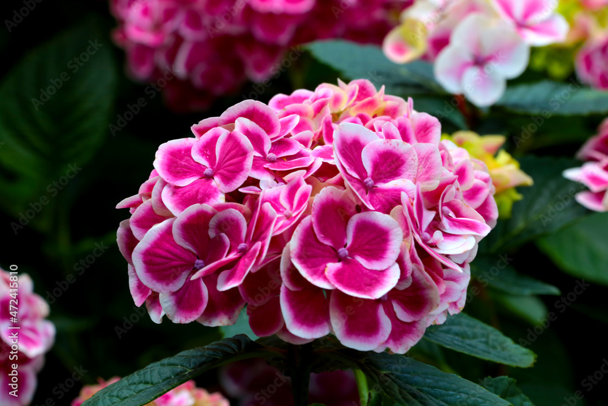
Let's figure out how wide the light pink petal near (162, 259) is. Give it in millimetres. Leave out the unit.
24
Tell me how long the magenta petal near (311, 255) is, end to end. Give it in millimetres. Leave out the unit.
26
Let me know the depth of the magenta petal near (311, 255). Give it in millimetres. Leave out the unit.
335
